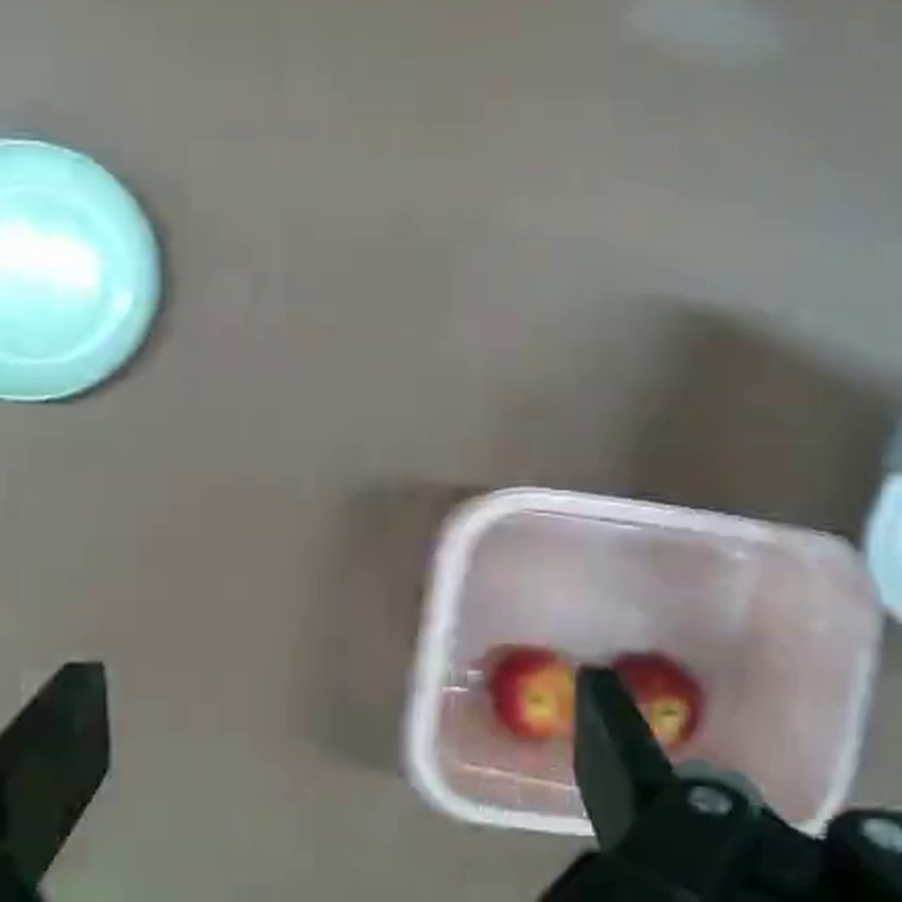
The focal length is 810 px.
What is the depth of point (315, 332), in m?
0.665
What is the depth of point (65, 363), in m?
0.630
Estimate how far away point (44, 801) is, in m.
0.115
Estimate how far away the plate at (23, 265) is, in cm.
62.1
